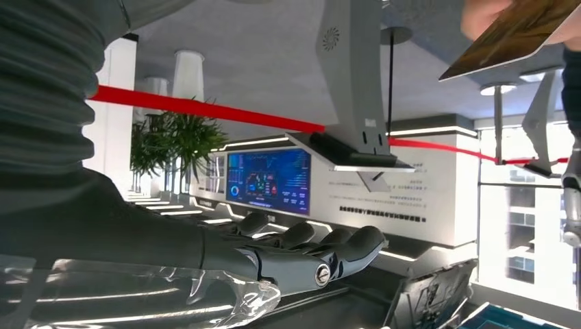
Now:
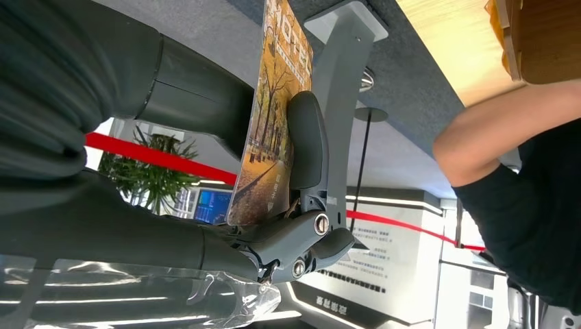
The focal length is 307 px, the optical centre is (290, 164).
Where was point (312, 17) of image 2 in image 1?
out of view
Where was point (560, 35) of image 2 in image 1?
out of view
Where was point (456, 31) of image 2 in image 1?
out of view
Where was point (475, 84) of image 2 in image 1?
out of view
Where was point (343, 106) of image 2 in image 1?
[368, 21]
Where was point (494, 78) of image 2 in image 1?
out of view
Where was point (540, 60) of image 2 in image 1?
out of view
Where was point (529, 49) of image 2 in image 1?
out of view
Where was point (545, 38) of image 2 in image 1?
out of view
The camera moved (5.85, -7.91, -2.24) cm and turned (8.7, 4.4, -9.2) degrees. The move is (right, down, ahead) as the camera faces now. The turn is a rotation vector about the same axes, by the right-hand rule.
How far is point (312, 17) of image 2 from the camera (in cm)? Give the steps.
Match in image 1: out of view, so can't triangulate
Depth: about 146.3 cm
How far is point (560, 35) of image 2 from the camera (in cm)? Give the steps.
Match in image 1: out of view, so can't triangulate
Depth: about 15.9 cm
